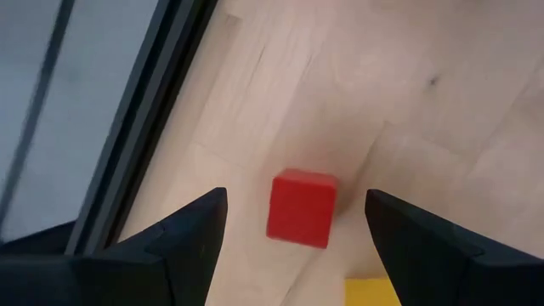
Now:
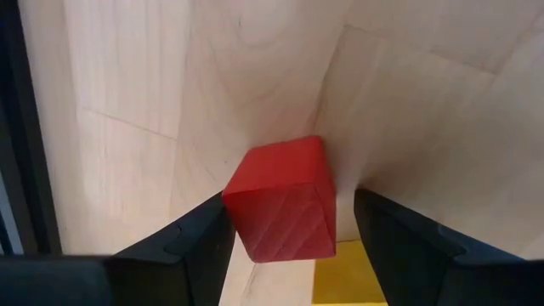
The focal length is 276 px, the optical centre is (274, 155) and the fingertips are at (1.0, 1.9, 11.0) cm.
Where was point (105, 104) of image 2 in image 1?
[214, 142]
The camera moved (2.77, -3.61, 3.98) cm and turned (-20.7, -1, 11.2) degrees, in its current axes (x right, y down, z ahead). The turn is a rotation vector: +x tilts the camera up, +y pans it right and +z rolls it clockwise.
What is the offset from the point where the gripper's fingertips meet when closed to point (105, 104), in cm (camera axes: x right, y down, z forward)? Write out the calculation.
In image 1: (214, 142)
Lens distortion: small
Corrected for the turn = (214, 142) rotated by (20.7, 1, -11.2) degrees = (203, 50)
Shift in x = 203 - 105 = 98 px
Pixels from centre = 203 - 274 = -71 px
Depth = (focal length * move right - pixels from centre * move ahead) / shift = (276 * 2.77 - (-71) * 3.98) / 98 = (764.52 - (-282.58)) / 98 = 1047.1 / 98 = 10.7 cm
Right of the camera = (x - centre x) * depth / focal length = (105 - 274) * 10.7 / 276 = -6.6 cm
Down from the camera = (y - centre y) * depth / focal length = (104 - 155) * 10.7 / 276 = -2.0 cm
Offset = (right, down, depth) - fingertips = (-6.6, -2.0, 10.7) - (1.0, 1.9, 11.0) = (-7.6, -3.9, -0.3) cm
Would closing now pinch that exact spot? no
